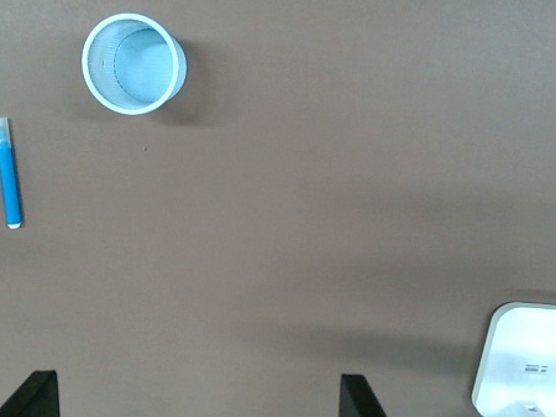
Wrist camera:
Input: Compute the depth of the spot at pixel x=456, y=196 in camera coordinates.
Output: About 58.9 cm
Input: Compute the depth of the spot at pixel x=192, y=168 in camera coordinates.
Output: About 55.9 cm
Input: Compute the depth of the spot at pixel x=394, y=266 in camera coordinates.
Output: About 60.9 cm
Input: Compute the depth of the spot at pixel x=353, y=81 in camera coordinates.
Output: About 54.4 cm
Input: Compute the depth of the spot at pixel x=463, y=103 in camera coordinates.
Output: About 56.0 cm
